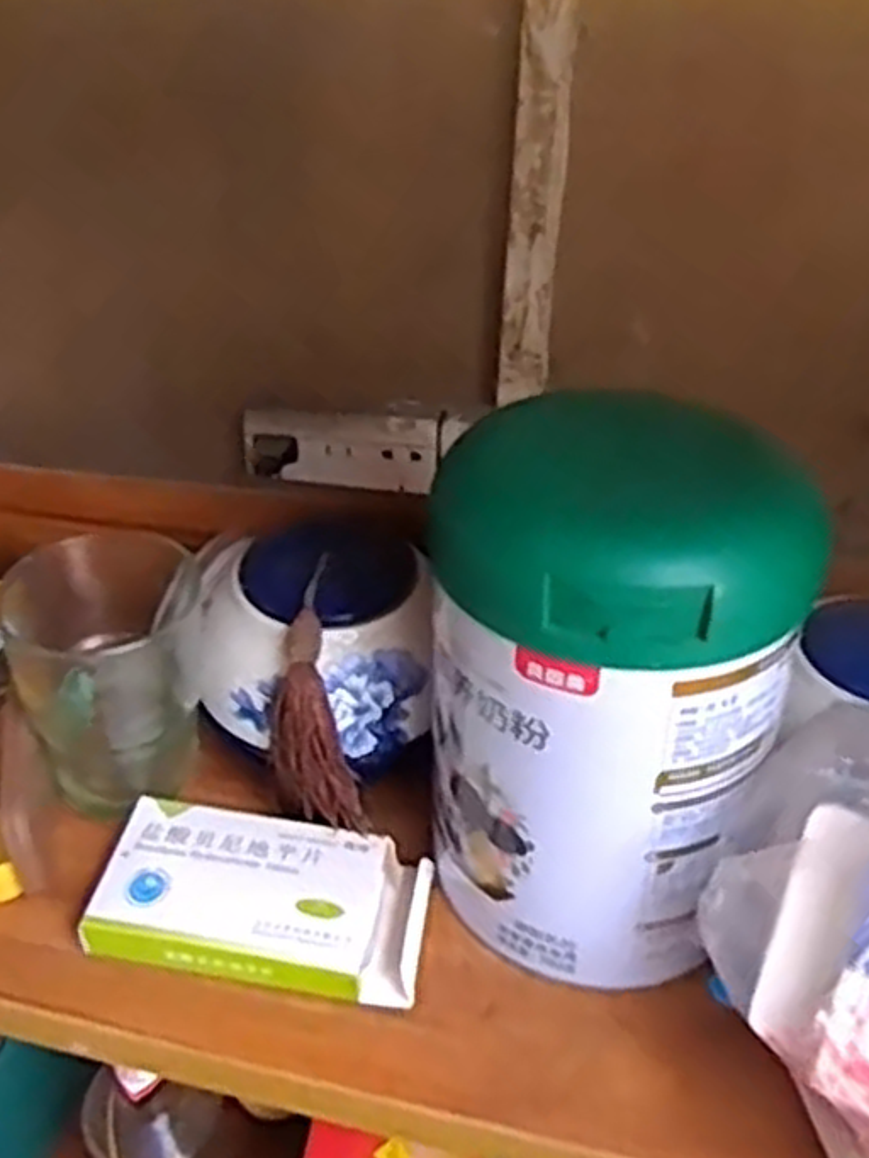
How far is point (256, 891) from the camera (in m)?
0.43
